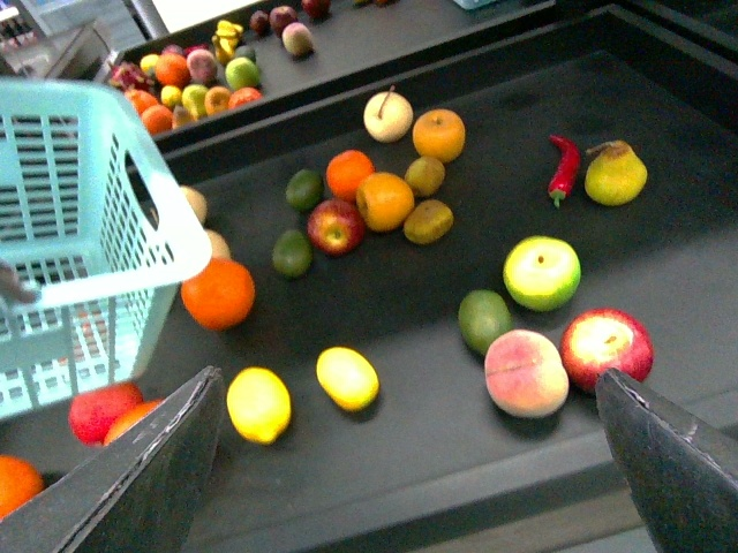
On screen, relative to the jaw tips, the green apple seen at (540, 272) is higher.
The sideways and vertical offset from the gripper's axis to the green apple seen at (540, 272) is 17.4 cm right and 16.8 cm down.
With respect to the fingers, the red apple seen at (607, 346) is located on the right.
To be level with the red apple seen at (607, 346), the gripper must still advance 25.7 cm.
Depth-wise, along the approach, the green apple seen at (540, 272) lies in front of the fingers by 35.6 cm.
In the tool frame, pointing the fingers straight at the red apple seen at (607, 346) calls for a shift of 20.8 cm right and 19.0 cm down.
